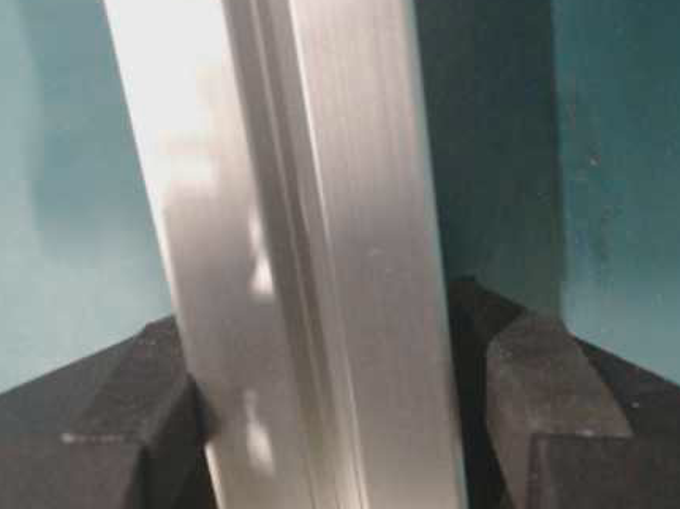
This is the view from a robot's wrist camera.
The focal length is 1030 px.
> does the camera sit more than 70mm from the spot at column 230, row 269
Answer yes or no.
Yes.
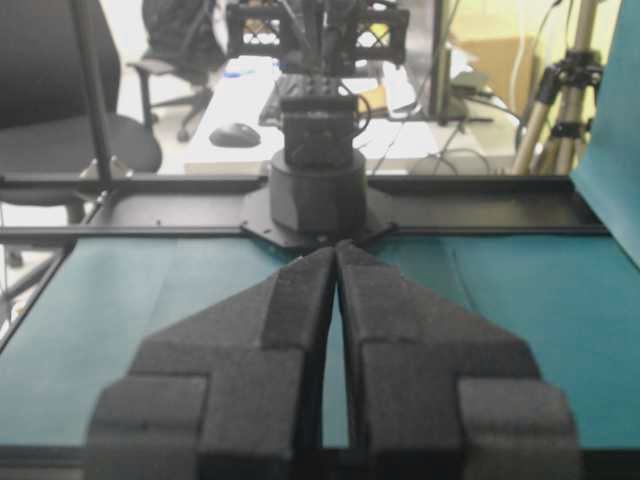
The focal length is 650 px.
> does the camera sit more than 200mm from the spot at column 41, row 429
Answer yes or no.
Yes.
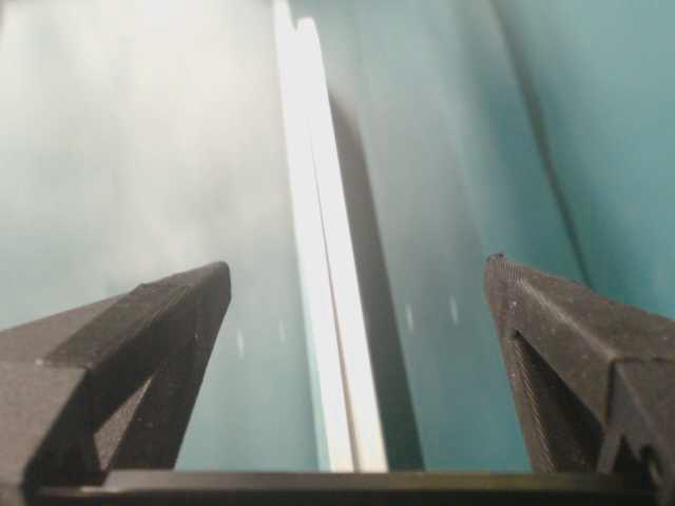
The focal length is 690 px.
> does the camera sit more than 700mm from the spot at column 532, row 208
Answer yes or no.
No.
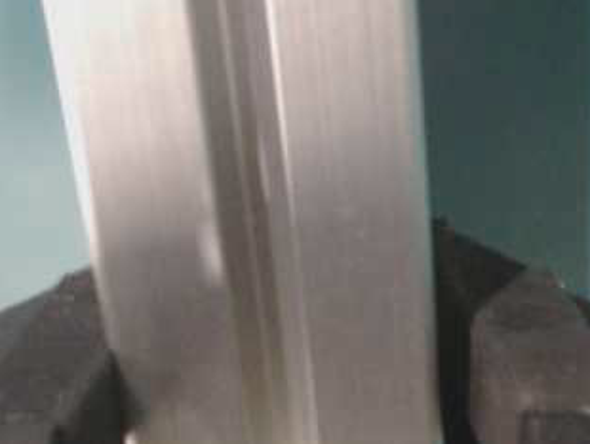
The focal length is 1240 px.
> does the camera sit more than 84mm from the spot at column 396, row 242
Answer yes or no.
Yes.
